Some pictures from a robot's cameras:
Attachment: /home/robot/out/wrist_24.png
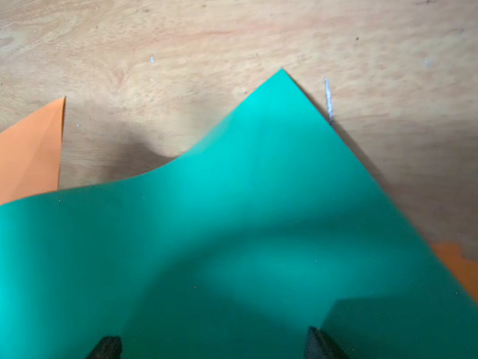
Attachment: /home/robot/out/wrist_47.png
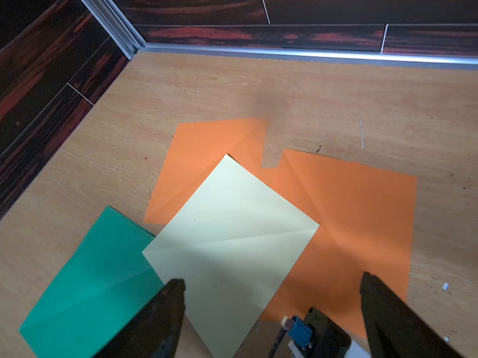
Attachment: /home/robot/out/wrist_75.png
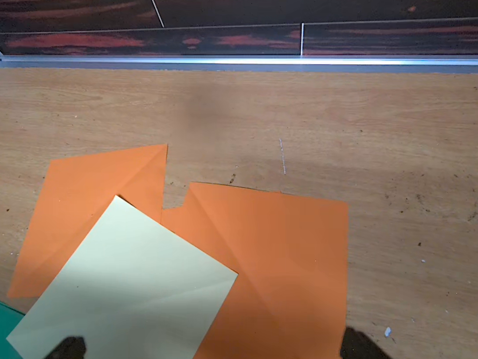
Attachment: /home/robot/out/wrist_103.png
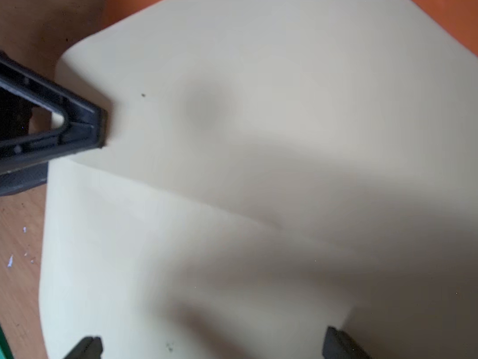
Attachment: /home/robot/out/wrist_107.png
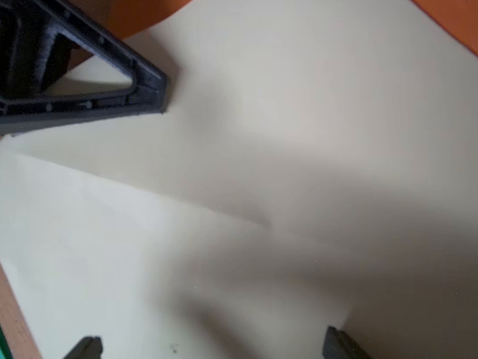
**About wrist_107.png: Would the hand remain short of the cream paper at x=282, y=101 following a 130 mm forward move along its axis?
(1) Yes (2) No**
2

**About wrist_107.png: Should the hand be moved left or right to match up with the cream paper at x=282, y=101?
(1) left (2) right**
2

